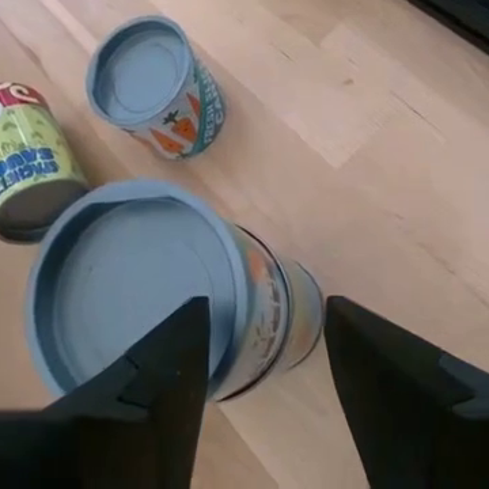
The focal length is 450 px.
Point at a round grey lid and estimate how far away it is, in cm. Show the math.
Location: (136, 75)
Edges: (98, 111), (179, 30)
Size in pixels = sqrt((179 - 98)^2 + (111 - 30)^2) = 115 px
Real size ≈ 6.2 cm
Depth = focal length * real size / size in pixels = 450 * 6.2 / 115 = 24.3 cm
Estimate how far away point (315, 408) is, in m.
0.229
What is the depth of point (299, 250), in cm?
24.7
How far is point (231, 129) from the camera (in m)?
0.275
